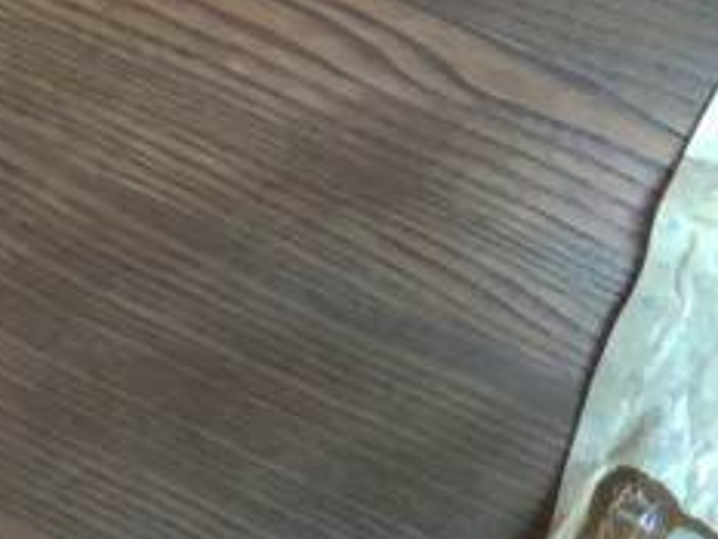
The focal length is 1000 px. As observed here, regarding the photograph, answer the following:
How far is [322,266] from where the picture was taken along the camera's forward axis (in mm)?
260

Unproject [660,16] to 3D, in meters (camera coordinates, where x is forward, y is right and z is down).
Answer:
(0.251, 0.077, -0.064)

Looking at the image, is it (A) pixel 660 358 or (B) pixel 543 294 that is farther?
(B) pixel 543 294

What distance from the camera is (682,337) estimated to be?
22.9 cm

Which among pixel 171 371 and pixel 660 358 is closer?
pixel 660 358

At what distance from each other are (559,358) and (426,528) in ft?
0.181

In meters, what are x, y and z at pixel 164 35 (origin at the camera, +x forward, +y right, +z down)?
(0.267, -0.050, -0.061)

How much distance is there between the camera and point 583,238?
25.1 cm

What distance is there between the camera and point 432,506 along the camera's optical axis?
255 millimetres

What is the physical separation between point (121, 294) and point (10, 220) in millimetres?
36

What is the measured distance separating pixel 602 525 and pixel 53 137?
172 mm

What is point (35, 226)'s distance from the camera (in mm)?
271

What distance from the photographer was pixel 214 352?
26.3 cm

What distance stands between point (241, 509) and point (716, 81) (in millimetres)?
164

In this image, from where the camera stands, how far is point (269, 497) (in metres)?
0.261

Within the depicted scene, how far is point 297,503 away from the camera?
0.260 metres

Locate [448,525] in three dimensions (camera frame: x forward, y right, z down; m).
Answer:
(0.254, 0.023, 0.065)

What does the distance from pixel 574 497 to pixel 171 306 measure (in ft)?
0.374

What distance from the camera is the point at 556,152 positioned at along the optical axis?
0.253m

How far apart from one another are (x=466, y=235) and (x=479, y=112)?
0.032 meters
